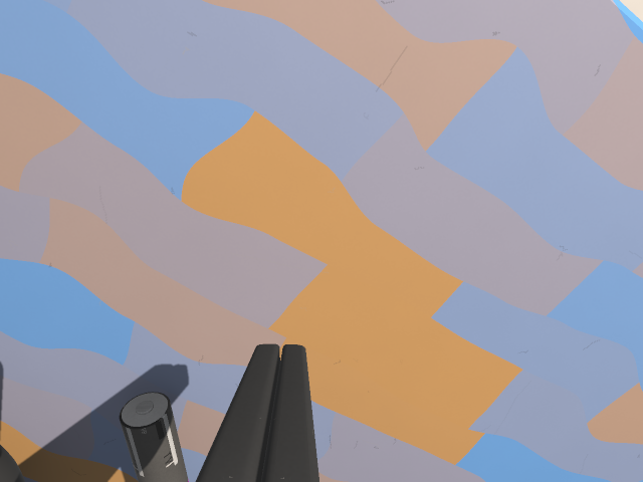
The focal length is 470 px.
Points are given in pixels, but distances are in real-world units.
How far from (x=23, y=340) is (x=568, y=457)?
224 millimetres

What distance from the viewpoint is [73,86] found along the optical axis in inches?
5.28

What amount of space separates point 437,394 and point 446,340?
0.03 metres

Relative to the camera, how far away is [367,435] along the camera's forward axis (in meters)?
0.20

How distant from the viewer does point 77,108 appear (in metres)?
0.14

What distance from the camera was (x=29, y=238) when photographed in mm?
155

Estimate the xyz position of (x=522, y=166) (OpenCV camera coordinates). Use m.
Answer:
(0.062, -0.023, 0.145)

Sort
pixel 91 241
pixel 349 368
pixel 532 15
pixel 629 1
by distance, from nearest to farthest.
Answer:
pixel 532 15
pixel 91 241
pixel 349 368
pixel 629 1

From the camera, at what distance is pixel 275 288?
0.16m

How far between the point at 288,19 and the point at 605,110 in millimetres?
95

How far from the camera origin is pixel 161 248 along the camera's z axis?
157mm

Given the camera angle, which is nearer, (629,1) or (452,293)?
(452,293)

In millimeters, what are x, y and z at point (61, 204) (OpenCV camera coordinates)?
(-82, -12, 150)

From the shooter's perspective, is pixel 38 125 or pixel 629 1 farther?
pixel 629 1

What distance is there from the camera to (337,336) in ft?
0.57

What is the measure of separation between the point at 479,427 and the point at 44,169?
186mm

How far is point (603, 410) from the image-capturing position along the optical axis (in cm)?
19.1
